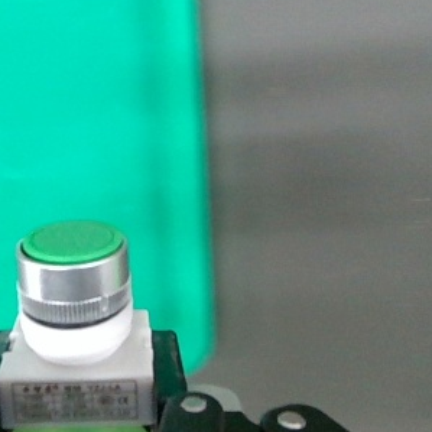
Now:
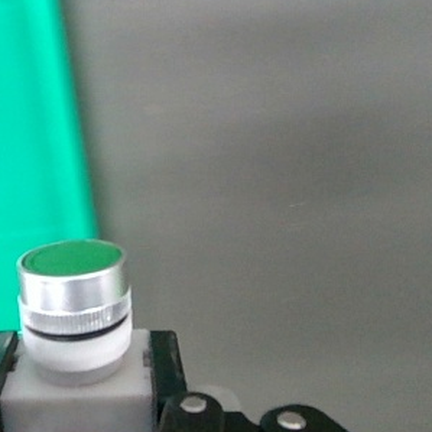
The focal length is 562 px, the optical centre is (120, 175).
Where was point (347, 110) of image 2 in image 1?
out of view
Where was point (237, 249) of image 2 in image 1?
[354, 250]
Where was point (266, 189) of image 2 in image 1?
[393, 185]
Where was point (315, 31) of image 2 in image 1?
out of view
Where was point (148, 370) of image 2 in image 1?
moved
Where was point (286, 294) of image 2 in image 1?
[403, 302]
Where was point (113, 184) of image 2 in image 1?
[226, 174]
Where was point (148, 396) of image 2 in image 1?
moved
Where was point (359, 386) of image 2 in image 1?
out of view
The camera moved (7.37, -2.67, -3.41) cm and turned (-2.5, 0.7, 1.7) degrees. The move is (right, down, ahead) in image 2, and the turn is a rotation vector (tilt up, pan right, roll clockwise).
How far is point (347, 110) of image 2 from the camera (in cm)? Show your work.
In image 1: out of view, so can't triangulate
Depth by eye ≈ 39.4 cm
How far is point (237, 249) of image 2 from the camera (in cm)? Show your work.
In image 1: (354, 250)
Lens distortion: small
Without the rotation = (354, 250) rotated by (2.5, -0.7, -1.7) degrees = (347, 218)
Shift in x = 347 − 237 = 110 px
Pixels from centre = 347 − 120 = 227 px
Depth = (focal length × move right − pixels from centre × move ahead) / shift = (562 × 7.37 − 227 × (-3.41)) / 110 = (4141.94 − (-774.07)) / 110 = 4916.01 / 110 = 44.7 cm
